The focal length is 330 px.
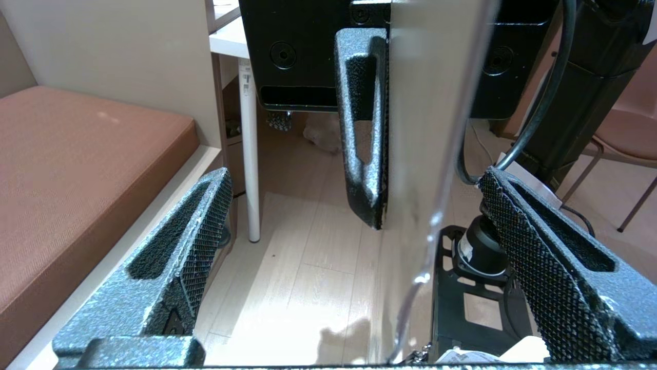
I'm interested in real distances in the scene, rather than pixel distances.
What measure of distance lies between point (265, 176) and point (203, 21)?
33.08 inches

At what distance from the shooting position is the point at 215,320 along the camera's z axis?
0.984 metres

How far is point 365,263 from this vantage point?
121.3cm

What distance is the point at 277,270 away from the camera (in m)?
1.143

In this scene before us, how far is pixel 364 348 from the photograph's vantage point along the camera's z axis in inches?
38.93

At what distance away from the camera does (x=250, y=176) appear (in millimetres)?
998

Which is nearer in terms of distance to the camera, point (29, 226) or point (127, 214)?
point (29, 226)

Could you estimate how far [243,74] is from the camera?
2.610 ft

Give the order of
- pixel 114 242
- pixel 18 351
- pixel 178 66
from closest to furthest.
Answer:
1. pixel 18 351
2. pixel 114 242
3. pixel 178 66

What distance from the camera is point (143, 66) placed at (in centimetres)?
78.6

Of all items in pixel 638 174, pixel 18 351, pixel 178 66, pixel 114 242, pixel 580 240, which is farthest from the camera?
pixel 638 174

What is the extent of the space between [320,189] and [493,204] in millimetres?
1348

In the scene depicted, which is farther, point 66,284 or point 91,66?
point 91,66

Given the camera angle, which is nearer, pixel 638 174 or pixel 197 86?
pixel 197 86

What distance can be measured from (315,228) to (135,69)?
0.785 meters

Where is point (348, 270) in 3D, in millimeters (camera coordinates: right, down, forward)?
(66, 286, 1180)

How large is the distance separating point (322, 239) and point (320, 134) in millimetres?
589

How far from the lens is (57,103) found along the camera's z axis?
80.3cm

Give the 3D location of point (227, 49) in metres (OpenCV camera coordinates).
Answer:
(-0.222, -0.305, 0.723)

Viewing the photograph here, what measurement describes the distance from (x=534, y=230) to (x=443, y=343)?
1.462 ft

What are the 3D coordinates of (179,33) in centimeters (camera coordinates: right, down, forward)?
(-32.7, -34.0, 72.0)

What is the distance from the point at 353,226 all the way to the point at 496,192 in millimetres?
1231

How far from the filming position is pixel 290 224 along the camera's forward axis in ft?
4.249
